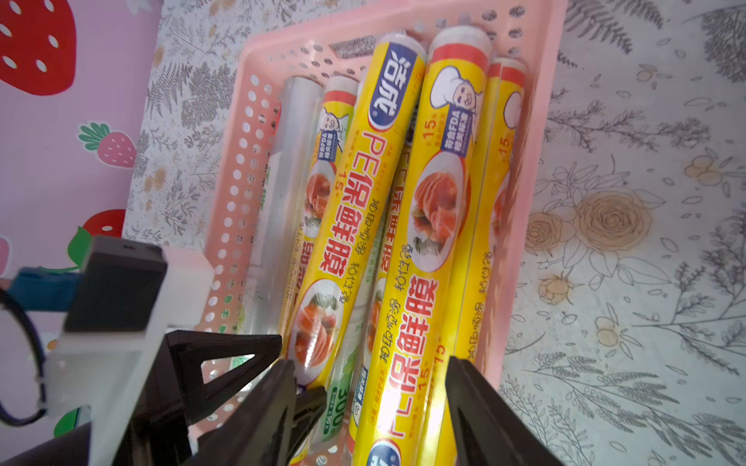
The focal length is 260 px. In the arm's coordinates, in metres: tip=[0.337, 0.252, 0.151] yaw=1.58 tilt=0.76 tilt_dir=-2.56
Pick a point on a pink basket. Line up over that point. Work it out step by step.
Pink basket: pixel (314, 49)
Going straight down, the gripper lands at: (425, 336)
Gap right in the picture ≈ -0.086 m
Gap up in the picture ≈ 0.211 m
Picture right, in the arm's axes = (cos(yaw), sin(yaw)) = (cos(1.58), sin(1.58)) = (-0.009, 1.000)
Picture up, in the arm's axes = (-sin(yaw), cos(yaw)) = (-1.000, -0.009)
Move = gap right × picture right + gap up × picture up = -0.086 × (-0.009, 1.000) + 0.211 × (-1.000, -0.009) = (-0.210, -0.088) m
New position = tip + move = (0.337, 0.252) + (-0.210, -0.088) = (0.127, 0.164) m
Length of the move = √((-0.210)² + (-0.088)²) = 0.228 m
Lined up before moving (within 0.02 m)? 0.228 ≥ 0.02, so no
